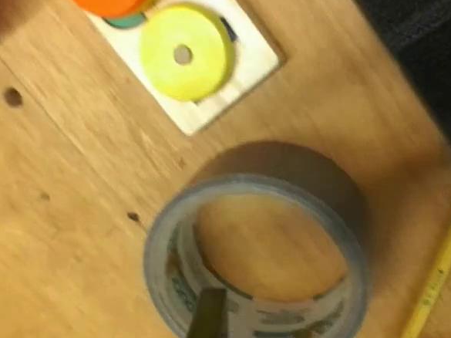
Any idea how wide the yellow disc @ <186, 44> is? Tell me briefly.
Roughly 3.7 cm.
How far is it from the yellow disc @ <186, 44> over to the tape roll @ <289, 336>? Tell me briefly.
About 13.0 cm apart.
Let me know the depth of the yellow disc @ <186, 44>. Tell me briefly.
Estimated at 22.6 cm.
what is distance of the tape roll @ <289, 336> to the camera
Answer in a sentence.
It's 25.0 cm away.
